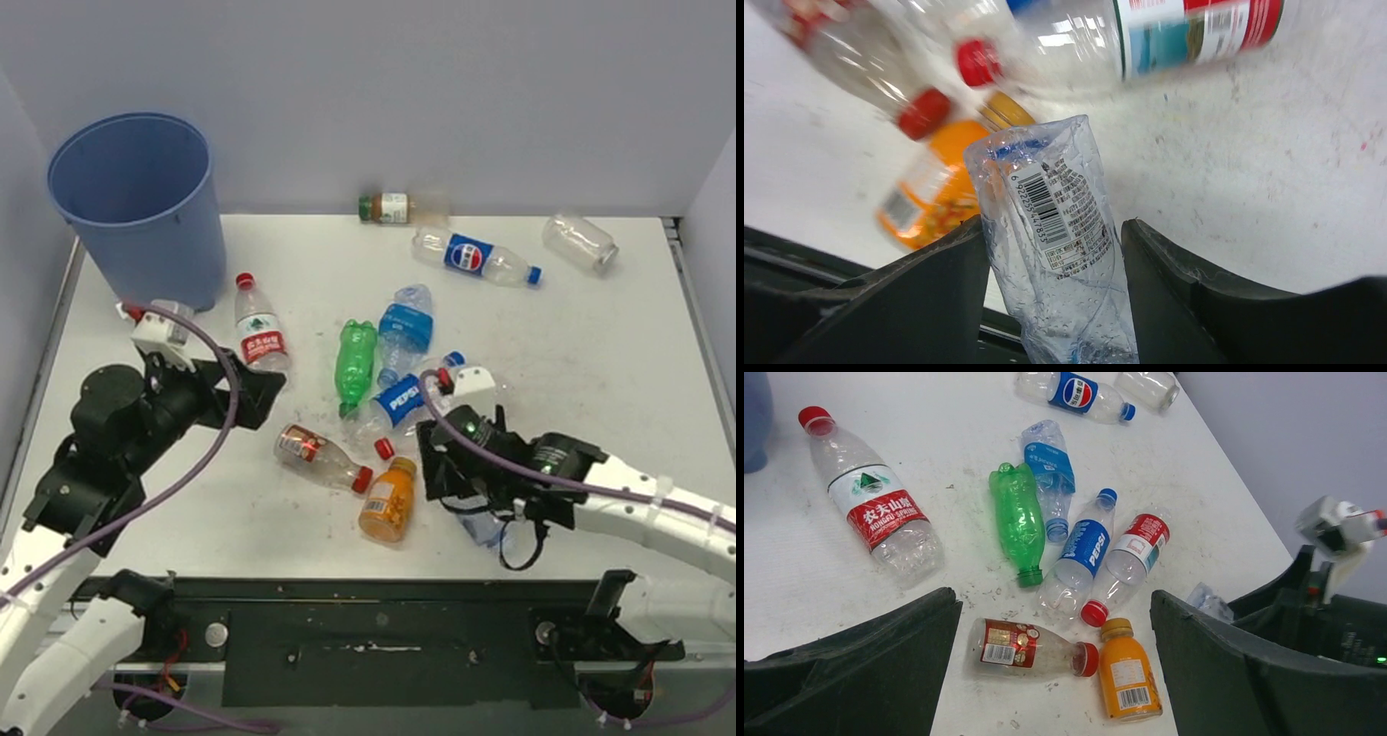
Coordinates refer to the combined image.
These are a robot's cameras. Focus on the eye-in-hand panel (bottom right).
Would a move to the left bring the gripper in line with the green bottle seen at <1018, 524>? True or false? true
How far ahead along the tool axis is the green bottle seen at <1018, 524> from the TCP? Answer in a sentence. Ignoring sideways offset, the green bottle seen at <1018, 524> is ahead of the fingertips along the gripper's axis by 20.8 cm.
